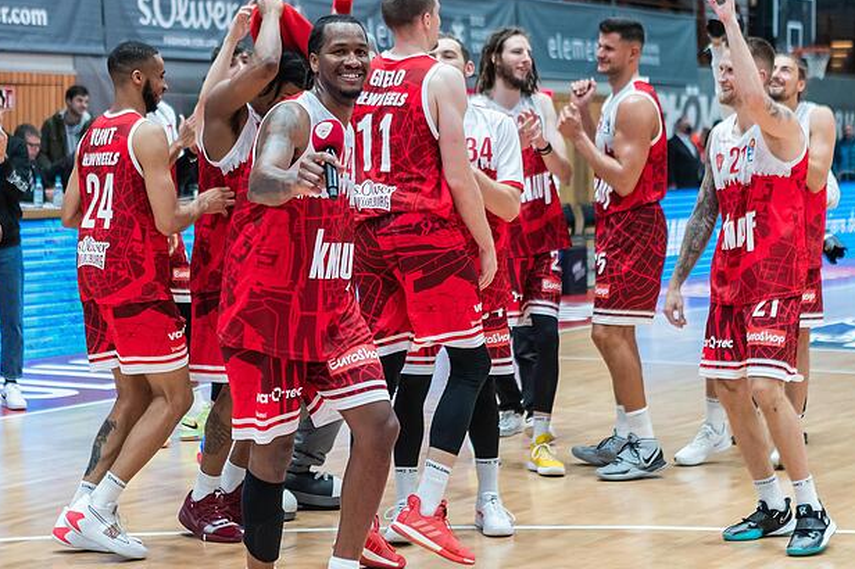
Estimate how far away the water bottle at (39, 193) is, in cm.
1326.6
